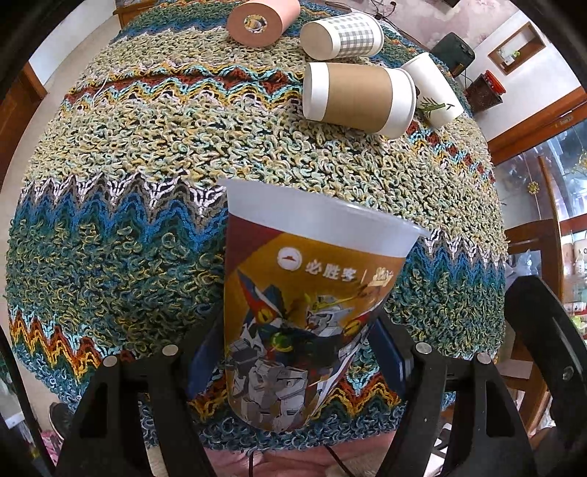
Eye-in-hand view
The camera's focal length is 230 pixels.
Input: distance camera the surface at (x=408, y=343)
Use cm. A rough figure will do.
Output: The surface at (x=408, y=343) sits about 8 centimetres away.
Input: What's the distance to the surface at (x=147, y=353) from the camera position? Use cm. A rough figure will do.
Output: Roughly 12 centimetres.
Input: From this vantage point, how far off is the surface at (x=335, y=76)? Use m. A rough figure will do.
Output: 0.13 metres, roughly.
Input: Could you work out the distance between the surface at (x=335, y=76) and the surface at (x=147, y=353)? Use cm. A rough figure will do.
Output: Close to 24 centimetres.
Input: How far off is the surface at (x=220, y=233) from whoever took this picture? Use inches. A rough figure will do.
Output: I'd say 6 inches.
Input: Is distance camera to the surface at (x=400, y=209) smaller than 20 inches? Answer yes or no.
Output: yes
